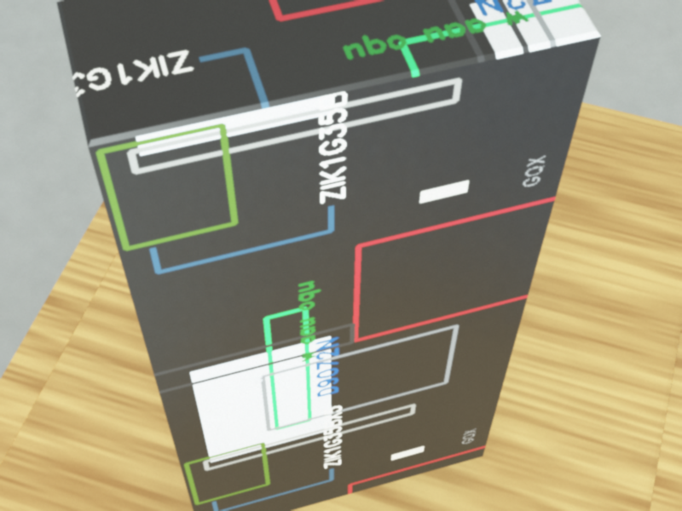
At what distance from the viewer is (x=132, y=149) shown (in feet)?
0.612

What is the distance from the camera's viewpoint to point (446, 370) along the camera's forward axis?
29.5 cm

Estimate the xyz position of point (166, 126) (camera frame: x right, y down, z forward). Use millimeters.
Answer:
(-30, -22, 185)

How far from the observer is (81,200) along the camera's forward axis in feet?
6.503

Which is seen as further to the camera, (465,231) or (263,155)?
(465,231)

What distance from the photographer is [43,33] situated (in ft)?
7.322

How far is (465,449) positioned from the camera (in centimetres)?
34.6

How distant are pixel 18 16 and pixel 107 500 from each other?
209.2 centimetres

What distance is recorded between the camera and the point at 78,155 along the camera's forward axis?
204.4 centimetres

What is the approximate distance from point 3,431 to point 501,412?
0.169 meters

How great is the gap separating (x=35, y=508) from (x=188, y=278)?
0.522 feet

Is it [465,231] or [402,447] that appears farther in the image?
[402,447]

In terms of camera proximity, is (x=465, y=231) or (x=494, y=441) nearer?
(x=465, y=231)

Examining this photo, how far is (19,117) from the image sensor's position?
2.097m

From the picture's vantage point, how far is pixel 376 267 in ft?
0.792

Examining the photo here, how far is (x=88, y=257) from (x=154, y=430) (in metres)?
0.078

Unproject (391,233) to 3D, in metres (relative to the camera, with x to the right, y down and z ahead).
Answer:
(0.011, -0.005, 0.232)
